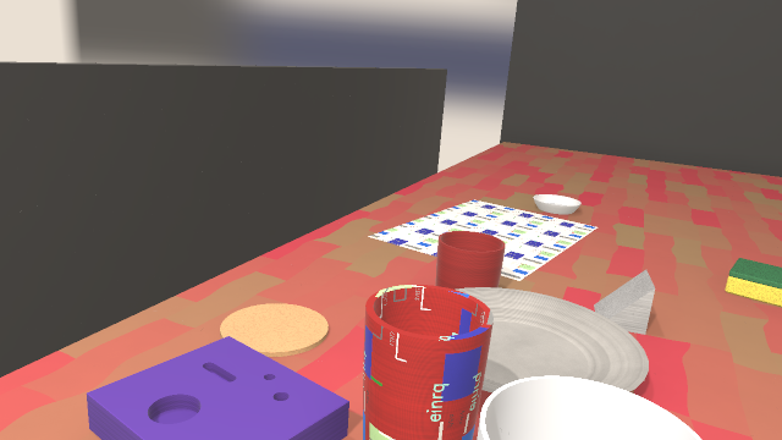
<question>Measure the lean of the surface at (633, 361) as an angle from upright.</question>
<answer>68 deg.</answer>
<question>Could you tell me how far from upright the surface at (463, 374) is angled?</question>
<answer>2 deg.</answer>
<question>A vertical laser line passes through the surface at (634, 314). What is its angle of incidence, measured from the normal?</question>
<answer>90 deg.</answer>
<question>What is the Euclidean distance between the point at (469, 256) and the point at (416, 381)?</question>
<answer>0.268 metres.</answer>
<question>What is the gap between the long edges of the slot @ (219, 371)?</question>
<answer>0.008 metres.</answer>
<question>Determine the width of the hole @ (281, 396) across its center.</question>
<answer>0.009 metres.</answer>
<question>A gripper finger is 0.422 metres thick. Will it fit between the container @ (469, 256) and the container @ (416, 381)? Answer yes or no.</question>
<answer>No.</answer>
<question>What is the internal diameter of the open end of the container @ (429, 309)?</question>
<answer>0.063 metres.</answer>
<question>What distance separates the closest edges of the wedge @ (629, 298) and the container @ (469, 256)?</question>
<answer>0.096 metres.</answer>
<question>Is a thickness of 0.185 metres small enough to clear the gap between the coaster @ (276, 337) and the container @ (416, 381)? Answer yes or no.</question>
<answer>No.</answer>
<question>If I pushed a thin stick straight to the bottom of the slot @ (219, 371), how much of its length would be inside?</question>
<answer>0.007 metres.</answer>
